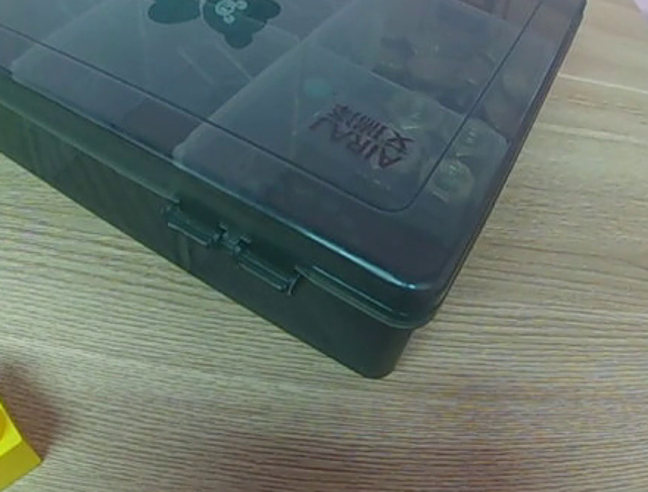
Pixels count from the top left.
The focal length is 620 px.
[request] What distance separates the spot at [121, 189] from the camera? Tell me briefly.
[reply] From the lens, the spot at [121, 189] is about 0.184 metres away.
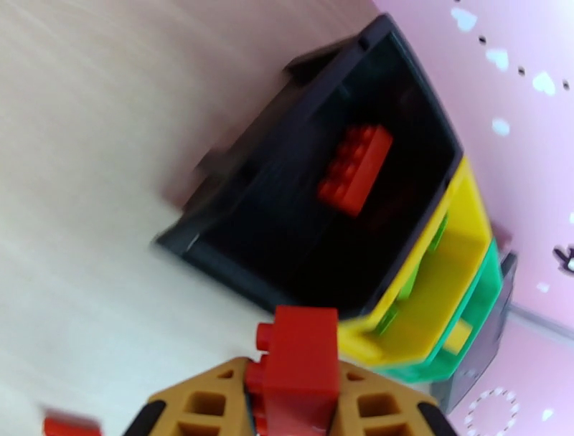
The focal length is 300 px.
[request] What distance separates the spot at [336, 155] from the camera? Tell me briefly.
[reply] From the lens, the spot at [336, 155] is about 0.227 metres away.
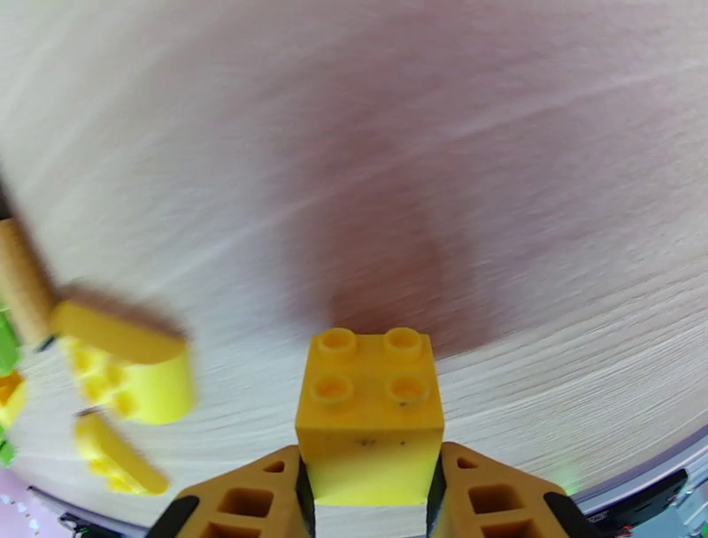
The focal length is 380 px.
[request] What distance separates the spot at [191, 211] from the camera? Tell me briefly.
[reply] From the lens, the spot at [191, 211] is about 0.092 metres away.
